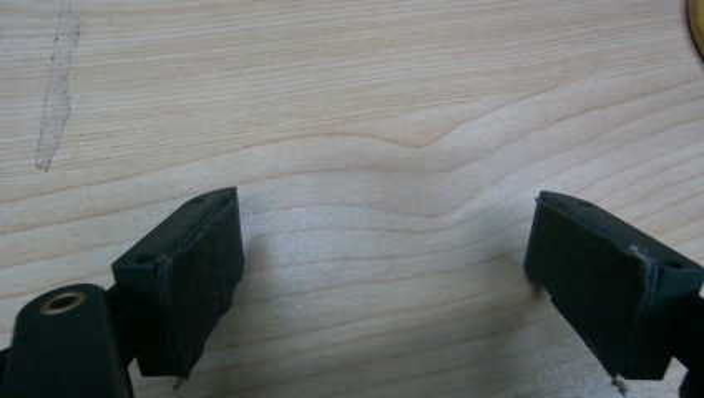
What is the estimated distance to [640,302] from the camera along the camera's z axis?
0.205 feet

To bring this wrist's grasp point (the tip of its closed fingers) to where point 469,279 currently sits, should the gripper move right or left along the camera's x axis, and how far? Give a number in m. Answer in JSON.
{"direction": "right", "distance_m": 0.027}

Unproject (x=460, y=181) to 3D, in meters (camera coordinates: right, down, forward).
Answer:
(0.040, -0.006, 0.130)

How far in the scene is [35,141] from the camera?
128 millimetres

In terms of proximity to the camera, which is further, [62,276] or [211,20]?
[211,20]

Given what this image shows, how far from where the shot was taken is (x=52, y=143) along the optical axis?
0.128 m

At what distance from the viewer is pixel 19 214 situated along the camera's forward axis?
0.116 metres

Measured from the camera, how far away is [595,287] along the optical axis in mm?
73

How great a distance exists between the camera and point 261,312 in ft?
0.355

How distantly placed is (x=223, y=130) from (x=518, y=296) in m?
0.118

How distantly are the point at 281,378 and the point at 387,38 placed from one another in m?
0.139

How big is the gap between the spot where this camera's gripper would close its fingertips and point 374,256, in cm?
1.3

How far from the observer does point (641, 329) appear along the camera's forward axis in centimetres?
6.3

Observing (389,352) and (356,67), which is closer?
(389,352)

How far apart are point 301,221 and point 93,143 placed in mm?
82

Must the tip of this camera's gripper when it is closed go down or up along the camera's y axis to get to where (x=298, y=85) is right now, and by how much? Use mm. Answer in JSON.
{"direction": "up", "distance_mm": 52}

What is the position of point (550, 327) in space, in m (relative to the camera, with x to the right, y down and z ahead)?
(0.062, 0.040, 0.111)

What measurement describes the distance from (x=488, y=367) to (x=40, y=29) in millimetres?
214

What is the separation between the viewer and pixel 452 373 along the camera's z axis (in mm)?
104

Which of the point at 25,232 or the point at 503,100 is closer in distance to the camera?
the point at 25,232

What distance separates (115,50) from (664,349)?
7.72 inches

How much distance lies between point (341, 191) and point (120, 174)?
7.7 centimetres

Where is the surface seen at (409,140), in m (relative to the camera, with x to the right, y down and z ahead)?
(0.022, -0.022, 0.136)

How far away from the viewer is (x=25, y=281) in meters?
0.108

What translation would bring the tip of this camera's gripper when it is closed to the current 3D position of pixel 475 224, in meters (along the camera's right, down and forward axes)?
(0.032, 0.002, 0.011)
